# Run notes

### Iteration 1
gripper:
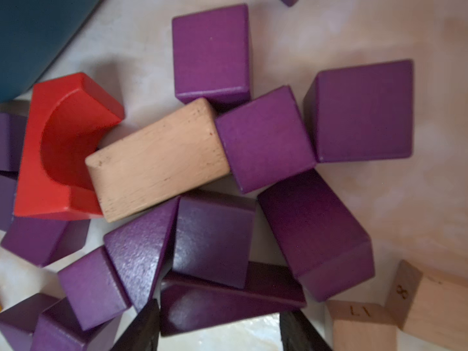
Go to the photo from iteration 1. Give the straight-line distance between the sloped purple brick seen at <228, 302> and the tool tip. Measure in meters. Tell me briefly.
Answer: approx 0.014 metres

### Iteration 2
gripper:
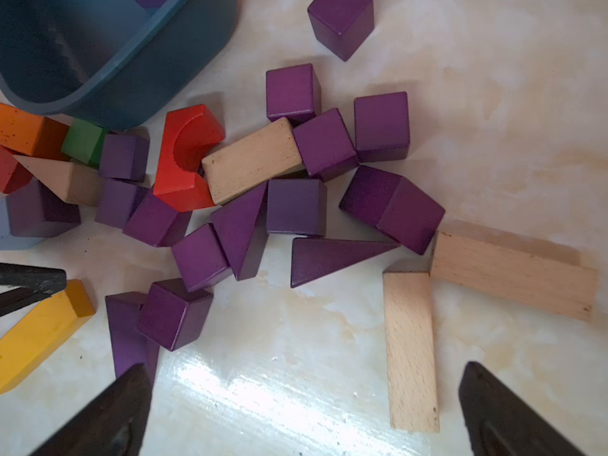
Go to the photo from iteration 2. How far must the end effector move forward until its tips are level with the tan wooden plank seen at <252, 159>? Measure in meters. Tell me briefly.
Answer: 0.118 metres forward.
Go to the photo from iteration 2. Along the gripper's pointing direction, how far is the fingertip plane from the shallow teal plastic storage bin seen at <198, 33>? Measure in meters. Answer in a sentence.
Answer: It's 0.166 metres.

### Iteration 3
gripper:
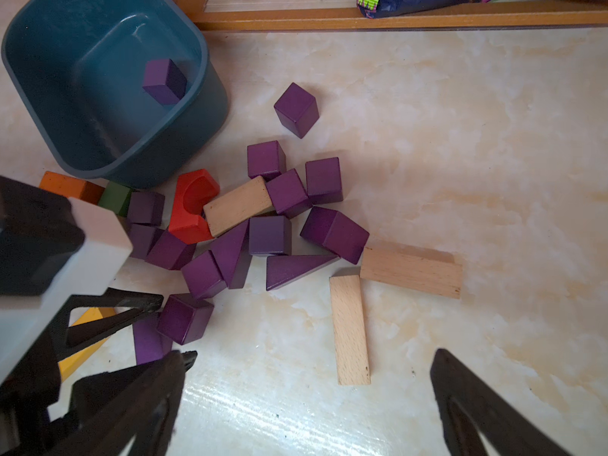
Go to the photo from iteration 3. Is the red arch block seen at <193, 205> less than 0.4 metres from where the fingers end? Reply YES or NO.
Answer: YES
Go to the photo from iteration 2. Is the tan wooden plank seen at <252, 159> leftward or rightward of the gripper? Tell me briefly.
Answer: The tan wooden plank seen at <252, 159>? left.
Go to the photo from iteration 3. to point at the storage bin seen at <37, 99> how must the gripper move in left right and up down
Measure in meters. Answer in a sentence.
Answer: Adjust 0.270 metres left and 0.075 metres up.
